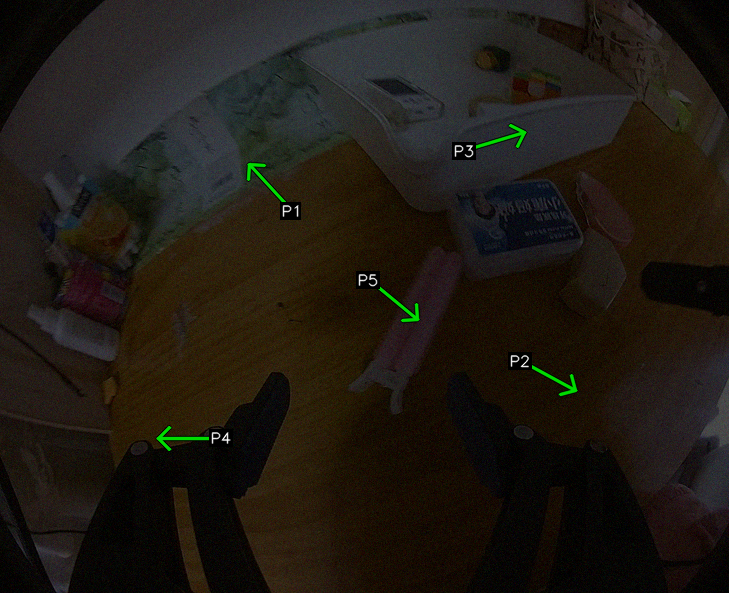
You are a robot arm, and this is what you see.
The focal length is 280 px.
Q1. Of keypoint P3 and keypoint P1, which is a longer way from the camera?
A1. keypoint P1

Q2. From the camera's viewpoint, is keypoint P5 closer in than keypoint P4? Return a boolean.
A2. true

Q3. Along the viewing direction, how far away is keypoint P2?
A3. 14.4 cm

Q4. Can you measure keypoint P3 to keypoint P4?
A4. 40.0 cm

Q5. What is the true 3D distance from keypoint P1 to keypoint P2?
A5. 38.5 cm

